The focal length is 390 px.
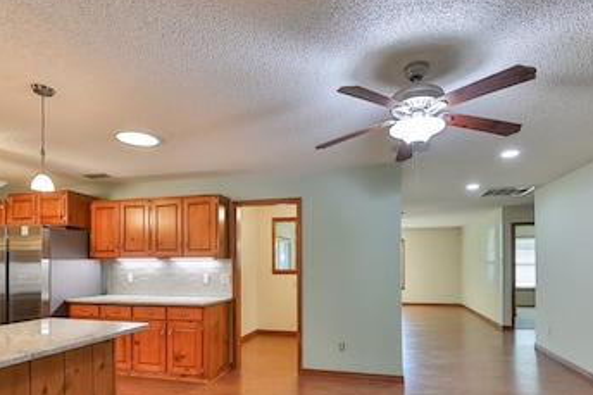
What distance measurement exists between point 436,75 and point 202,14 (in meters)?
1.35

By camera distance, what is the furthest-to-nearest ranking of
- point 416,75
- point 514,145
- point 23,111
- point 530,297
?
point 530,297
point 514,145
point 23,111
point 416,75

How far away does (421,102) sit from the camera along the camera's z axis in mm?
2217

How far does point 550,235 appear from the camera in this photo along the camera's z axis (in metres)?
5.38

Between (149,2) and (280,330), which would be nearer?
(149,2)

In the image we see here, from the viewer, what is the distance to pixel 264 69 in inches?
94.7

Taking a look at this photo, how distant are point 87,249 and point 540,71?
17.2 feet

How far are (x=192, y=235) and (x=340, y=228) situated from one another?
180cm

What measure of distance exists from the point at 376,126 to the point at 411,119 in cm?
29

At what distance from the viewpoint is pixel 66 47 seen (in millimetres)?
2159

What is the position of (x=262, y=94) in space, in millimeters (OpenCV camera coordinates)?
(-221, -642, 2716)

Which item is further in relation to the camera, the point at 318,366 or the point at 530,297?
the point at 530,297

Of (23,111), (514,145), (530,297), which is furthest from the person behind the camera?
(530,297)

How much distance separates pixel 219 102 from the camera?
2.85m

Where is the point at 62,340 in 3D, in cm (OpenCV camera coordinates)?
(-128, 79, 204)

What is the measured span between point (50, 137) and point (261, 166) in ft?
6.57

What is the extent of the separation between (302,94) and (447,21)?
102 centimetres

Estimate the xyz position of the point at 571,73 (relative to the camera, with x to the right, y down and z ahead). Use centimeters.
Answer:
(162, -70, 244)

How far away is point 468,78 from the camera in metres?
2.48

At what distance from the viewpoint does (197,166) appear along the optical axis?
4540 millimetres

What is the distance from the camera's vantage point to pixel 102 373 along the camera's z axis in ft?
8.45

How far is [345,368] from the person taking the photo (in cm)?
424

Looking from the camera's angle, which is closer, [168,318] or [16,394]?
[16,394]
